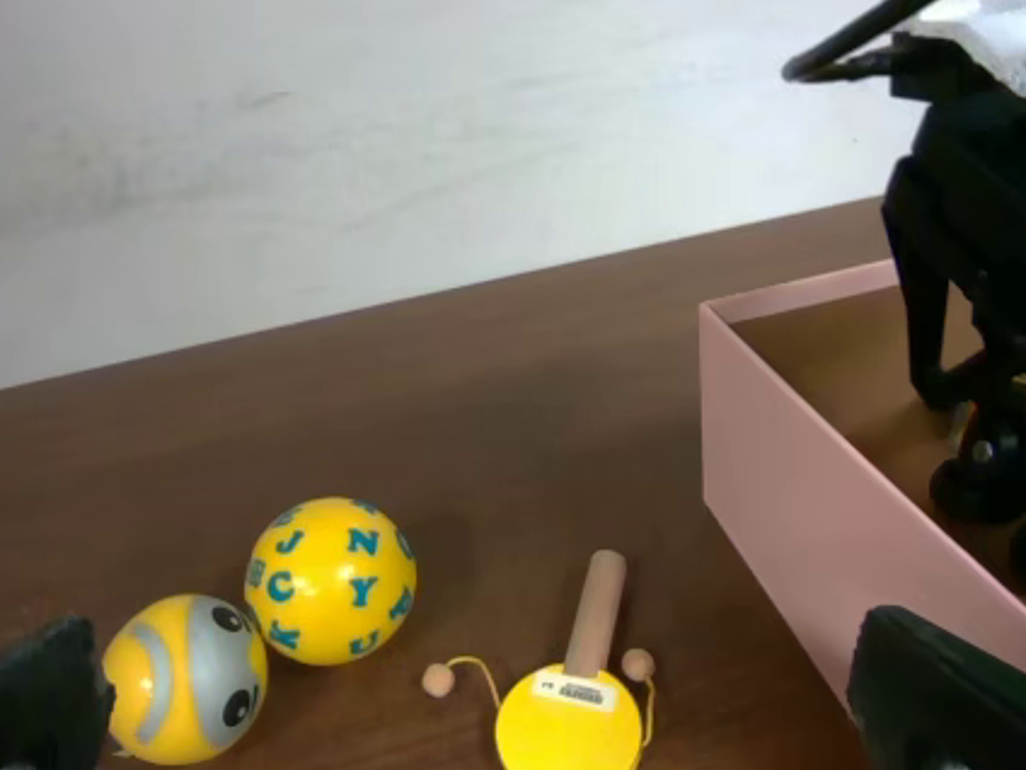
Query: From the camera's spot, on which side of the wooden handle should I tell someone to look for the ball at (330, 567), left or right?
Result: Left.
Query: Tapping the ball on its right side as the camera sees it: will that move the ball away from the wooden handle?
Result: Yes.
